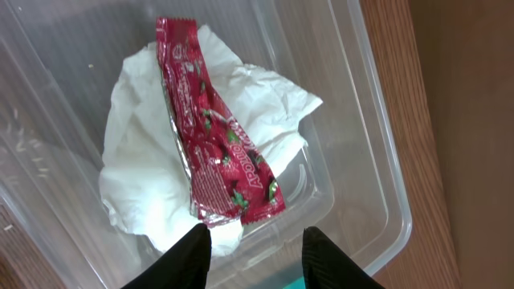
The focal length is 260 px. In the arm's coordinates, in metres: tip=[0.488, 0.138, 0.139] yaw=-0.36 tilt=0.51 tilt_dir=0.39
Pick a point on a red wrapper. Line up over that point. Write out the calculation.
Red wrapper: at (236, 193)
Spot straight below the gripper: (208, 183)
Gap right in the image ≈ 0.018 m
Gap up in the image ≈ -0.007 m
Image right, in the arm's axes = (cos(yaw), sin(yaw)) = (cos(-0.36), sin(-0.36)) = (0.936, -0.352)
Image up, in the arm's axes = (-sin(yaw), cos(yaw)) = (0.352, 0.936)
Move = gap right × image right + gap up × image up = 0.018 × (0.936, -0.352) + (-0.007) × (0.352, 0.936) = (0.014, -0.013) m
Goal = tip + move = (0.488, 0.138) + (0.014, -0.013) = (0.502, 0.125) m
Distance to move = √(0.014² + (-0.013)²) = 0.019 m
Already lined up (within 0.02 m)? 0.019 < 0.02, so yes
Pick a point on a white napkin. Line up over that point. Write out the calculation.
White napkin: at (143, 181)
Spot straight below the gripper: (208, 183)
Gap right in the image ≈ -0.040 m
Gap up in the image ≈ -0.001 m
Image right, in the arm's axes = (cos(yaw), sin(yaw)) = (cos(-0.36), sin(-0.36)) = (0.936, -0.352)
Image up, in the arm's axes = (-sin(yaw), cos(yaw)) = (0.352, 0.936)
Move = gap right × image right + gap up × image up = -0.040 × (0.936, -0.352) + (-0.001) × (0.352, 0.936) = (-0.038, 0.013) m
Goal = tip + move = (0.488, 0.138) + (-0.038, 0.013) = (0.450, 0.151) m
Distance to move = √((-0.038)² + 0.013²) = 0.040 m
Already lined up (within 0.02 m)? 0.040 ≥ 0.02, so no
